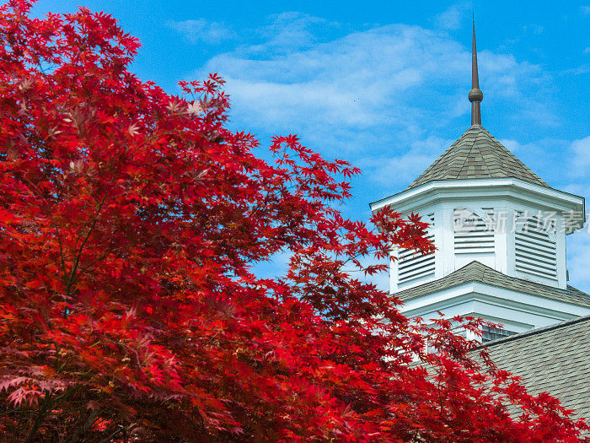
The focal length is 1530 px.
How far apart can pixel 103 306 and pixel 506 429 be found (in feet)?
22.7

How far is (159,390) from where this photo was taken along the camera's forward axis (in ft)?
31.4

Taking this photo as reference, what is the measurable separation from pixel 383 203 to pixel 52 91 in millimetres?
35180

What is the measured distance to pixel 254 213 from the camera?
15.8 meters

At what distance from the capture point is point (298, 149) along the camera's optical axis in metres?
17.0

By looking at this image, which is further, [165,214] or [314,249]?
[314,249]

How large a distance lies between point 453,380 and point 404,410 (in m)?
0.94

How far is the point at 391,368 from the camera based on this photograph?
1759 centimetres

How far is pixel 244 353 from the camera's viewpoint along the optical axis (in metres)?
11.3

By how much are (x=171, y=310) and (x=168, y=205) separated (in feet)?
10.2

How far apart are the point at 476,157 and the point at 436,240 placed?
523cm

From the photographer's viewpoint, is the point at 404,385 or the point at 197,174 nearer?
the point at 197,174

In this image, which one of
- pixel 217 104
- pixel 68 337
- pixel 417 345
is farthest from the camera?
pixel 417 345

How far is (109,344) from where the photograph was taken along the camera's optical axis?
9959 mm

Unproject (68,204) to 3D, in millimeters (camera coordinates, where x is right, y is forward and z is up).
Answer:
(-1582, 10711, 118)

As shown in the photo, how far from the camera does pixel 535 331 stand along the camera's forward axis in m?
37.3

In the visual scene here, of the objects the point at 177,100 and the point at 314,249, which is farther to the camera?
the point at 314,249

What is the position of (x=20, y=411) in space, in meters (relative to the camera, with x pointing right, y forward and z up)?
(-2.25, 12.59, -1.56)

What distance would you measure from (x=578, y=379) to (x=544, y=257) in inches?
733

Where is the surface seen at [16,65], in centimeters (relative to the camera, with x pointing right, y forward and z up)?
(-293, 1609, 164)

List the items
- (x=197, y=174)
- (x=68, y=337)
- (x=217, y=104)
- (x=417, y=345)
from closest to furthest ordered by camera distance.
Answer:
1. (x=68, y=337)
2. (x=197, y=174)
3. (x=217, y=104)
4. (x=417, y=345)

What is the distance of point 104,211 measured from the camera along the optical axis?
36.0ft

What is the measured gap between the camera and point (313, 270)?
1698cm
